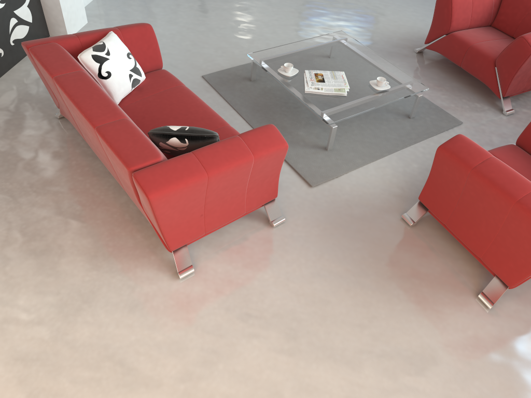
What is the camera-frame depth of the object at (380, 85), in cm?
382.8
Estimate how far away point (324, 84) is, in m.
3.788
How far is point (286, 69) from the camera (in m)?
3.836
